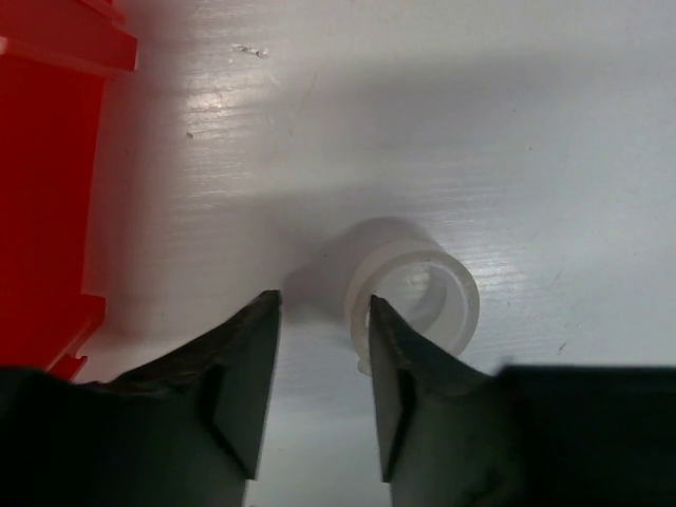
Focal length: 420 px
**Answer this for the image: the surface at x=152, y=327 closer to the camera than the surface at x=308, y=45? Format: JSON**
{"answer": false}

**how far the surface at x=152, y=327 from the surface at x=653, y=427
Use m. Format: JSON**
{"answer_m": 0.162}

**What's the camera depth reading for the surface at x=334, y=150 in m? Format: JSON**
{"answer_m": 0.149}

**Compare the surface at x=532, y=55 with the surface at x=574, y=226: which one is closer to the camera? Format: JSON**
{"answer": "surface at x=532, y=55"}

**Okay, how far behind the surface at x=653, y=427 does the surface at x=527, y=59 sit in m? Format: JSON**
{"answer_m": 0.116}

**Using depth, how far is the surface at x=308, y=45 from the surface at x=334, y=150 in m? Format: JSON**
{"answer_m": 0.035}

